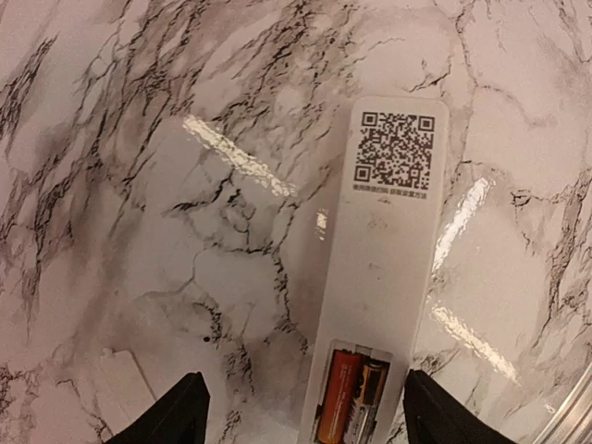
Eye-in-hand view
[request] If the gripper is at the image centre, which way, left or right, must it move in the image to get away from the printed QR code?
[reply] left
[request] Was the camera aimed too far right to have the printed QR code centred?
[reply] no
